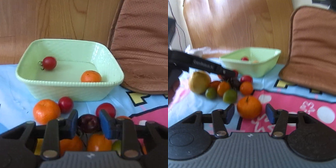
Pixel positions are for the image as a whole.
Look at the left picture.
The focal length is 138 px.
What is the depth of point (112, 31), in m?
0.330
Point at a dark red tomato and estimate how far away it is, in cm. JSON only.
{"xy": [89, 124], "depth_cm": 14.1}
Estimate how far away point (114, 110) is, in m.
0.194
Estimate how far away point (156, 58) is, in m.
0.382
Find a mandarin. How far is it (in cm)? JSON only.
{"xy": [46, 110], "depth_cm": 16.8}
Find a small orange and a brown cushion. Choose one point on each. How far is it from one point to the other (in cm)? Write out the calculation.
Small orange: pixel (91, 76), depth ≈ 23.2 cm
Brown cushion: pixel (157, 42), depth ≈ 37.2 cm
Difference across the image ≈ 22.9 cm
Depth difference = 37.2 − 23.2 = 14.0 cm
Total distance = √(difference across the image² + depth difference²) = √(22.9² + 14.0²) = 26.8 cm
